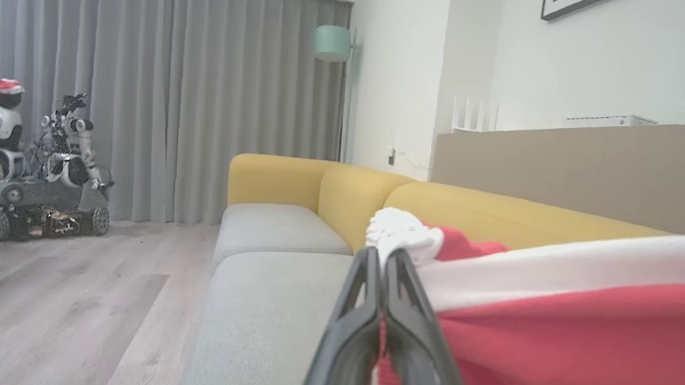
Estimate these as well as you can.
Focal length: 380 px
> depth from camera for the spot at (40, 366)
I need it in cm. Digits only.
119.6
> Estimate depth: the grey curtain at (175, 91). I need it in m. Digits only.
3.313
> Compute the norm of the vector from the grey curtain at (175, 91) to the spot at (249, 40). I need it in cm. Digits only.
74.1
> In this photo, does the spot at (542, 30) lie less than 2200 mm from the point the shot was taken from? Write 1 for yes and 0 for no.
1
